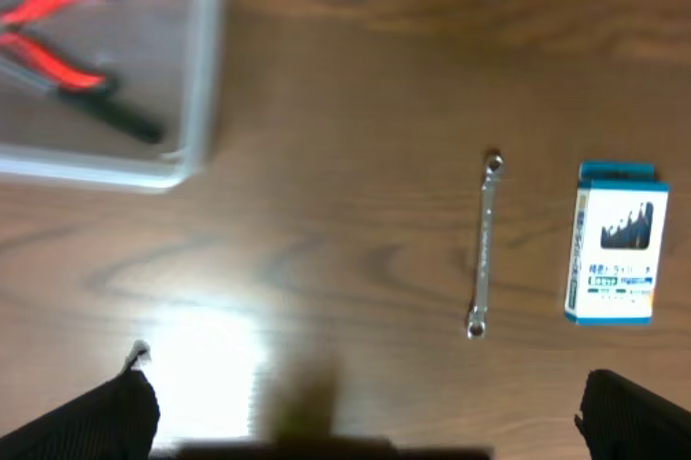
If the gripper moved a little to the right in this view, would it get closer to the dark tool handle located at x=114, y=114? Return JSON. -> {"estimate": "no"}
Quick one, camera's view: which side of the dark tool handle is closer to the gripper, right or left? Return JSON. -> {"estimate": "right"}
